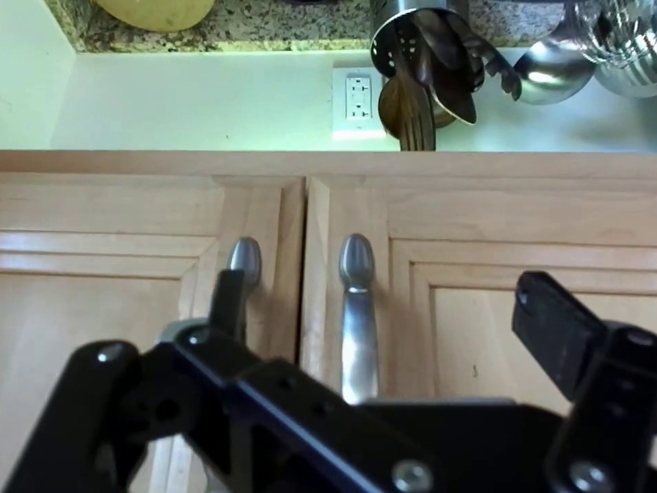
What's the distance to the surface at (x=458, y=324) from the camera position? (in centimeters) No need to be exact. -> 23 centimeters
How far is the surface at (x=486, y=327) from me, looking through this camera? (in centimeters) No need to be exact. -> 23 centimeters
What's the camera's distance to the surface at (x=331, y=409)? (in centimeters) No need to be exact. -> 9 centimeters
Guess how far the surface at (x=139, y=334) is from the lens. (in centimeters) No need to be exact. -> 23 centimeters
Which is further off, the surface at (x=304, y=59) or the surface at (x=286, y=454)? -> The surface at (x=304, y=59)
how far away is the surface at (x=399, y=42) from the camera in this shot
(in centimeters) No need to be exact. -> 60 centimeters
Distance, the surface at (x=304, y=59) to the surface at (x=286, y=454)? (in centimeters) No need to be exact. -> 69 centimeters
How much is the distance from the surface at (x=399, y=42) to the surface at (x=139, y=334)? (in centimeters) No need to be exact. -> 49 centimeters
